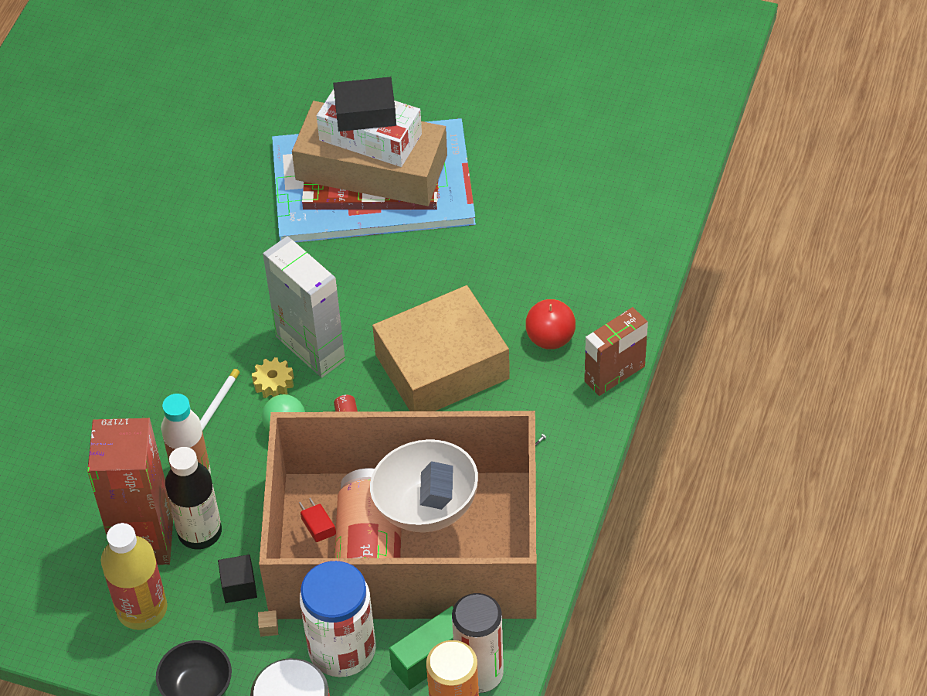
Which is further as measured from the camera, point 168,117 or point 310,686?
point 168,117

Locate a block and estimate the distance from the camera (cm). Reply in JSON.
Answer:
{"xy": [436, 485], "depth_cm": 248.4}

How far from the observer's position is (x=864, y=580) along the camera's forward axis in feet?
10.825

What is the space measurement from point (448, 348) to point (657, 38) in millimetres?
632

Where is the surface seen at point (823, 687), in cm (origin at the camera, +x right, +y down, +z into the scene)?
(51.6, 48.6, 319.7)

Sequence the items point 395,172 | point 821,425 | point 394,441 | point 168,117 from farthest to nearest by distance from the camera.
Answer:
point 821,425
point 168,117
point 395,172
point 394,441

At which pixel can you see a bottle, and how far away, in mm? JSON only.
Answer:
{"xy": [192, 500], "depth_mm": 2484}

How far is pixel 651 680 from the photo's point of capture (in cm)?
321.1

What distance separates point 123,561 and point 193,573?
15.3 centimetres

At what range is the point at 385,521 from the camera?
249.9 cm

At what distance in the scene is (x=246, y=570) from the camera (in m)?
2.505

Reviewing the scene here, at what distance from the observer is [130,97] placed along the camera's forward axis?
298.9 centimetres

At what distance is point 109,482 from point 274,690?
28.7 cm

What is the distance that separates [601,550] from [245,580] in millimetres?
959

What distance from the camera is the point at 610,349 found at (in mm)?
2616

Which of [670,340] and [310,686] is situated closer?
[310,686]

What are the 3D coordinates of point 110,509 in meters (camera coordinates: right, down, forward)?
(-0.390, 0.178, 2.458)

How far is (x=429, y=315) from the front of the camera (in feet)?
8.790

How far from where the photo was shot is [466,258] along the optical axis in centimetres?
280.9
